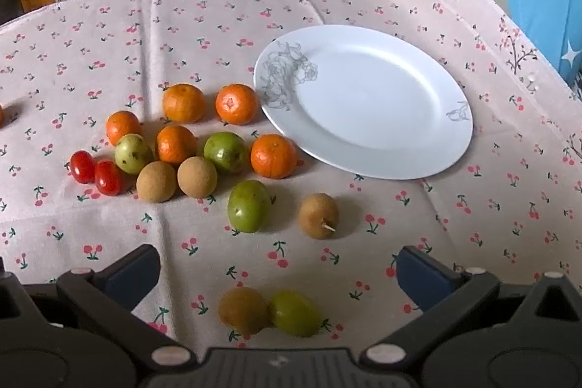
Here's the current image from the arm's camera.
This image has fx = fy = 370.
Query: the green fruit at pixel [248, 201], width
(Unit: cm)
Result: Maybe 2.7 cm.
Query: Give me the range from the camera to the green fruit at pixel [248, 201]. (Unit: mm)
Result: 228 mm from the camera.
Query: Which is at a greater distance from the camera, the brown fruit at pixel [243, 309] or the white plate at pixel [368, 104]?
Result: The white plate is the more distant one.
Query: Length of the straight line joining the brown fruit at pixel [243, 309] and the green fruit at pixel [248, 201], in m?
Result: It comes to 0.069 m.
